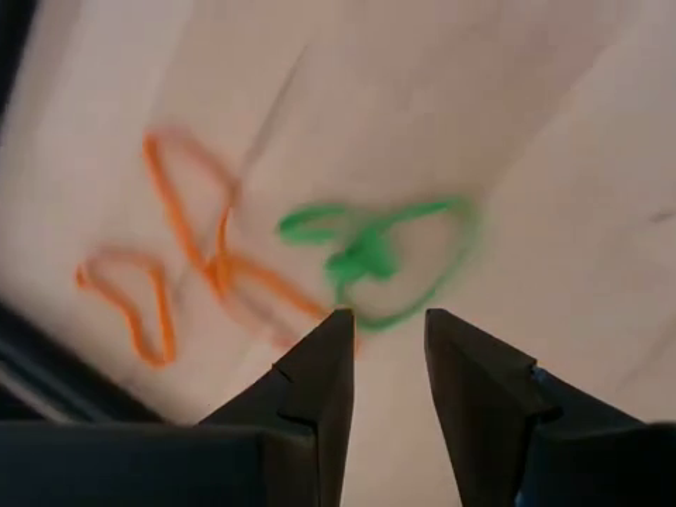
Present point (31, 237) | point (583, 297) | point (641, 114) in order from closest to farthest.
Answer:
1. point (641, 114)
2. point (583, 297)
3. point (31, 237)

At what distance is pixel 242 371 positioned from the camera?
22.7cm

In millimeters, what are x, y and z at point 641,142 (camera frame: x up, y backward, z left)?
(39, -158, -108)

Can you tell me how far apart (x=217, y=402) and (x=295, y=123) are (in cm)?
14.7

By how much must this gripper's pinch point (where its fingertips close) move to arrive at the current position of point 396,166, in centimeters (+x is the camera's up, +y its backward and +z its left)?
(5.4, -7.2, -1.0)

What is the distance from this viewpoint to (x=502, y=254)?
18.1 centimetres

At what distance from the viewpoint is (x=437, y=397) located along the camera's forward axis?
0.095m

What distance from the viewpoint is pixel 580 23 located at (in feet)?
0.500

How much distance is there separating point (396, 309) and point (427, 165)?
0.063 metres

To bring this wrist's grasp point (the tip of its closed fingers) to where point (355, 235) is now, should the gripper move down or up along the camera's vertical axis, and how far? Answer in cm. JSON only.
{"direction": "up", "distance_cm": 2.7}

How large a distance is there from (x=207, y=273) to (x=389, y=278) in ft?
0.281

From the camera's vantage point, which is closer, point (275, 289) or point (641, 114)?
point (641, 114)

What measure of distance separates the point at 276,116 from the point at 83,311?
149 millimetres

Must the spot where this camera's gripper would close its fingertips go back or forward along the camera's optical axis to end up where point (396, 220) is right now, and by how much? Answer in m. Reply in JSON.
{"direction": "forward", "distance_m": 0.078}

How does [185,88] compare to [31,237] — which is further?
[31,237]

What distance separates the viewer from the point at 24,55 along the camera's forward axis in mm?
206

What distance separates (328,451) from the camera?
0.066 meters

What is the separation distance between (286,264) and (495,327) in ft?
0.307

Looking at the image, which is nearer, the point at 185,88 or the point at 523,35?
the point at 523,35

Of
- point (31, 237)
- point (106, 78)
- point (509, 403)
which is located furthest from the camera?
point (31, 237)

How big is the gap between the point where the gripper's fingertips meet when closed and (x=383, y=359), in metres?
0.102

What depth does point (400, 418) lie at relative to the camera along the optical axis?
0.213 meters

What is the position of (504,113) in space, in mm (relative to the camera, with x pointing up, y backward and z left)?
(51, -166, -61)

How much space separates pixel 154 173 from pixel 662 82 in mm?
202

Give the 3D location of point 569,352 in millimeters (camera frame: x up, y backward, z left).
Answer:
(-41, -185, -96)

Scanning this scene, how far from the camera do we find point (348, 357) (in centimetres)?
8.2

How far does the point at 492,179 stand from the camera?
0.174 m
